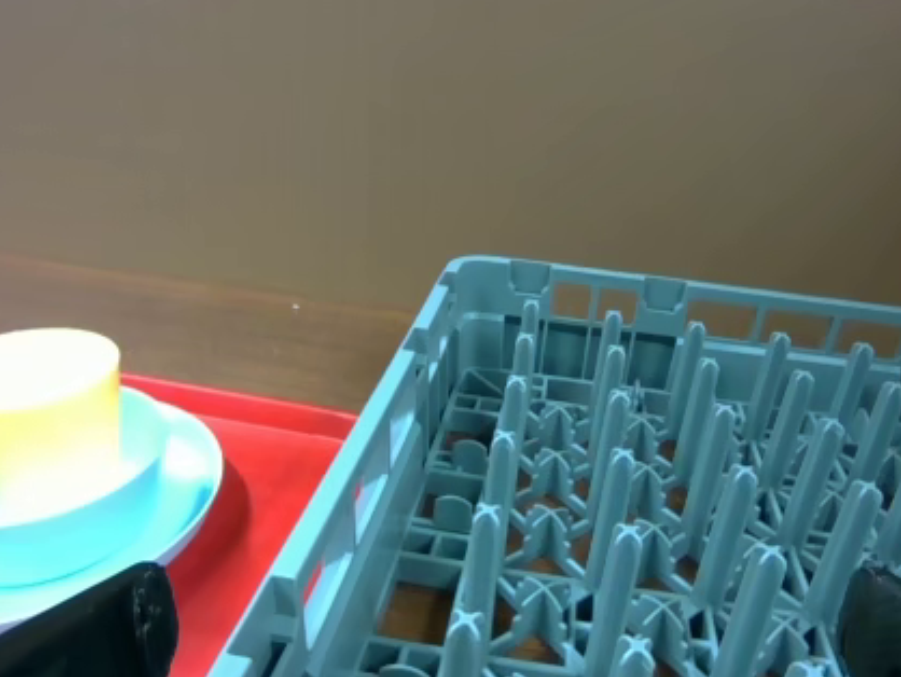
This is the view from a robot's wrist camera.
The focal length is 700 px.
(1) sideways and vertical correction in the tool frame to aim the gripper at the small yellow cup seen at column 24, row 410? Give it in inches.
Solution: left by 8.0 inches, then down by 3.0 inches
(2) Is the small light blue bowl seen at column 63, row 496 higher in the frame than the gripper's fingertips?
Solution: yes
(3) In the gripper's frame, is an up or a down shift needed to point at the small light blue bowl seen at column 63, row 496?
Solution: down
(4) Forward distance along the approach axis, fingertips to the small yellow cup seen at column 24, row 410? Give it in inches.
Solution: about 7.1 inches
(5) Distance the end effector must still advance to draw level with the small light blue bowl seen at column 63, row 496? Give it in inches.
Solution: about 7.3 inches
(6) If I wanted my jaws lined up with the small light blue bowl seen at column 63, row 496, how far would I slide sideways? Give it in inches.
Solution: left by 8.1 inches
